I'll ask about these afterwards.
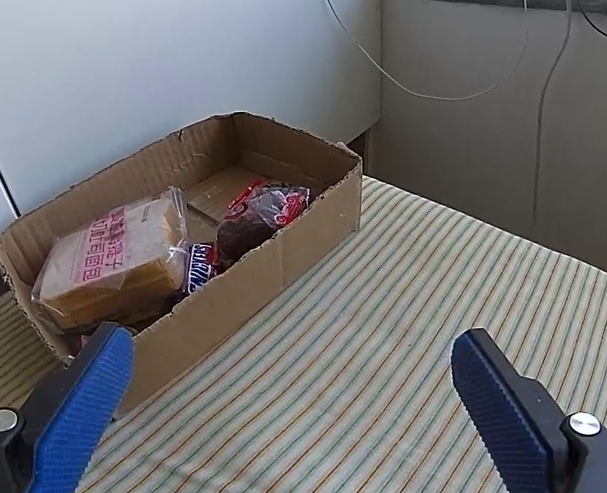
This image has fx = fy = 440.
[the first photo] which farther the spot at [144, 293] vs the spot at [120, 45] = The spot at [120, 45].
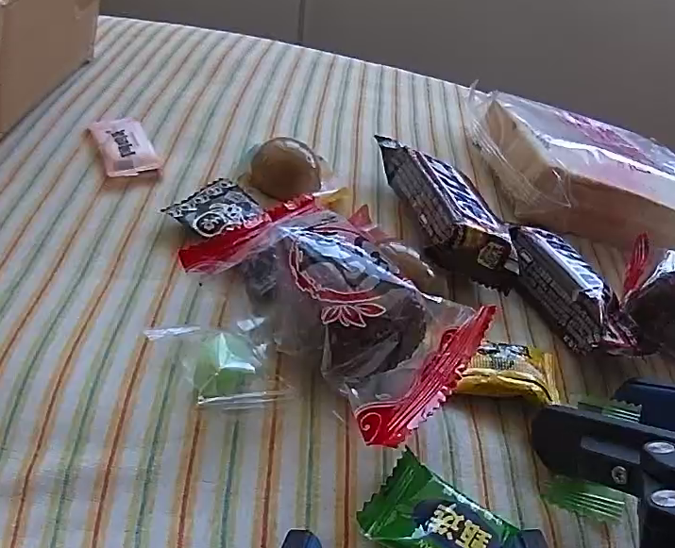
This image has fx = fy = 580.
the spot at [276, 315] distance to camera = 160mm.
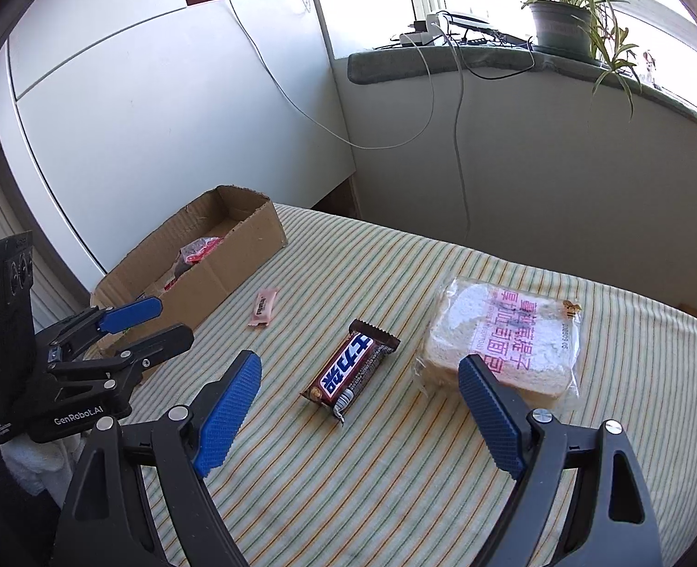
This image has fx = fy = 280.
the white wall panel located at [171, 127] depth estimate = 331mm.
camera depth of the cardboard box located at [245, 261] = 298mm.
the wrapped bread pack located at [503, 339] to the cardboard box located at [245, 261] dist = 260mm.
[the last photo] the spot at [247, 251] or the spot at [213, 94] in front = The spot at [247, 251].
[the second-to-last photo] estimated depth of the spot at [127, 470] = 122mm.
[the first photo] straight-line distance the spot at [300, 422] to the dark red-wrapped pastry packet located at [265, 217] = 137mm.
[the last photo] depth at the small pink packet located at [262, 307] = 271mm.
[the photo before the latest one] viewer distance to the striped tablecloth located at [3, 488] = 111mm.
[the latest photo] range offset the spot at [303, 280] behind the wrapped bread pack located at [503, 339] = 135mm.
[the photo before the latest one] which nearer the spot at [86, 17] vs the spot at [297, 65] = The spot at [86, 17].
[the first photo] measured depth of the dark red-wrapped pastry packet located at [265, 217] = 299mm.
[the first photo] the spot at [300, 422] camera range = 244mm.
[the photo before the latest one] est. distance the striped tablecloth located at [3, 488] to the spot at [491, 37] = 677mm.
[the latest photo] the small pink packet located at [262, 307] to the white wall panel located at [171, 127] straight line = 334mm.
